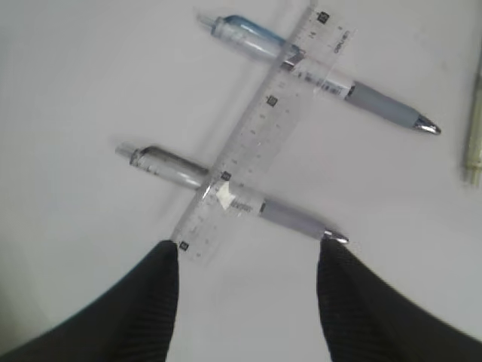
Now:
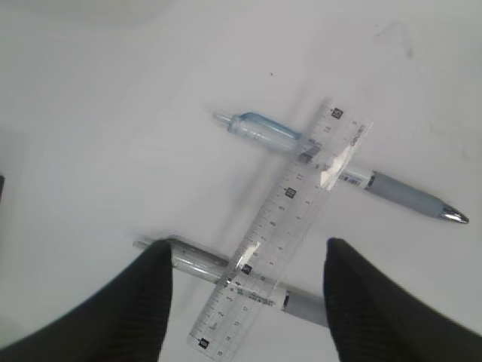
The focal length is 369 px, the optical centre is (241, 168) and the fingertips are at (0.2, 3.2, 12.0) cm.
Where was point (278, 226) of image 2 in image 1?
[258, 134]
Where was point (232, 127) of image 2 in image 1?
[216, 31]
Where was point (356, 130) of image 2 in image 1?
[341, 36]
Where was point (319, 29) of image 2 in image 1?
out of view
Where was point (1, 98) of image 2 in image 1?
out of view
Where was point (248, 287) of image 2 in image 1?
[227, 194]
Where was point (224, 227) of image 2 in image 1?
[206, 136]
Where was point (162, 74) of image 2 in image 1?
out of view
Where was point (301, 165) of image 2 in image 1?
[284, 73]
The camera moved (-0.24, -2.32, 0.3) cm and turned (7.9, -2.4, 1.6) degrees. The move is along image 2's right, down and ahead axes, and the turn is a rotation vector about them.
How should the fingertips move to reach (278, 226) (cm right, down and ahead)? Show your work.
Same point in image 1: (258, 134)
Lens distortion: small
Corrected for the turn = (258, 134) rotated by (-7.9, 2.4, -1.6) degrees = (273, 184)
Parallax in y = 184 - 226 = -42 px
Pixels from centre = 184 - 168 = 16 px
Depth = (focal length * move down - pixels from centre * move ahead) / parallax = (369 * (-2.32) - 16 * 0.3) / (-42) = (-856.08 - 4.8) / (-42) = -860.88 / (-42) = 20.5 cm
Right of the camera = (x - centre x) * depth / focal length = (278 - 241) * 20.5 / 369 = 2.1 cm
Down from the camera = (y - centre y) * depth / focal length = (226 - 168) * 20.5 / 369 = 3.2 cm
Offset = (right, down, depth) - fingertips = (2.1, 3.2, 20.5) - (0.2, 3.2, 12.0) = (1.9, 0.0, 8.5) cm
If I closed now, would that point be between the fingertips? no
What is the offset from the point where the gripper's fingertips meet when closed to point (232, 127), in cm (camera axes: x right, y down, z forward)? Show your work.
Same point in image 1: (216, 31)
Lens distortion: small
Corrected for the turn = (216, 31) rotated by (-7.9, 2.4, -1.6) degrees = (229, 87)
Parallax in y = 87 - 127 = -40 px
Pixels from centre = 87 - 168 = -81 px
Depth = (focal length * move down - pixels from centre * move ahead) / parallax = (369 * (-2.32) - (-81) * 0.3) / (-40) = (-856.08 - (-24.3)) / (-40) = -831.78 / (-40) = 20.8 cm
Right of the camera = (x - centre x) * depth / focal length = (232 - 241) * 20.8 / 369 = -0.5 cm
Down from the camera = (y - centre y) * depth / focal length = (127 - 168) * 20.8 / 369 = -2.3 cm
Offset = (right, down, depth) - fingertips = (-0.5, -2.3, 20.8) - (0.2, 3.2, 12.0) = (-0.7, -5.5, 8.8) cm
If I closed now, would that point be between the fingertips? no
